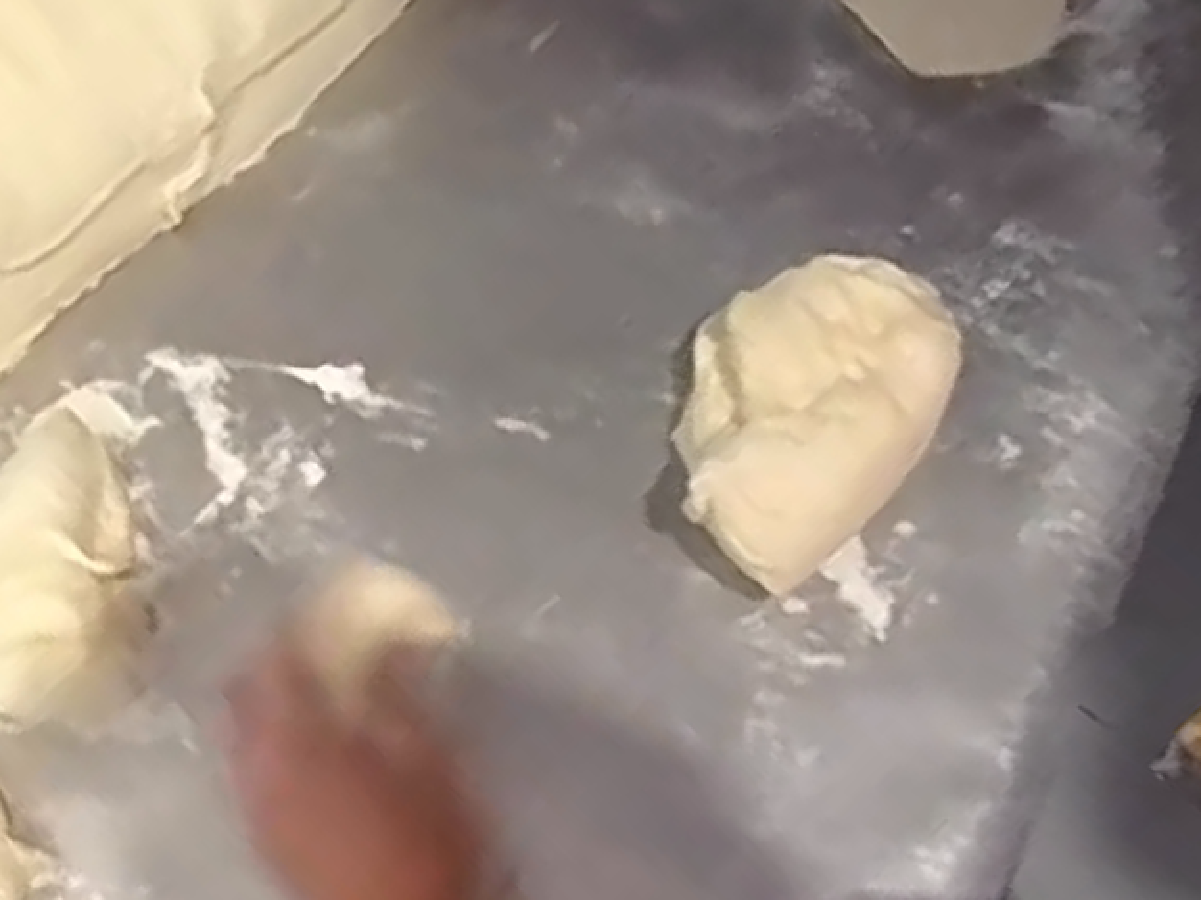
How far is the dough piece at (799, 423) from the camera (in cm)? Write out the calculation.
Endpoints: (688, 518), (927, 280)
Real span ≈ 14.4 cm
Span in the image = √((927 - 688)² + (518 - 280)²) = 337 px
Focal length ≈ 1450 px
Distance from the camera = focal length × real span / span in the image = 1450 × 14.4 / 337 = 62.0 cm
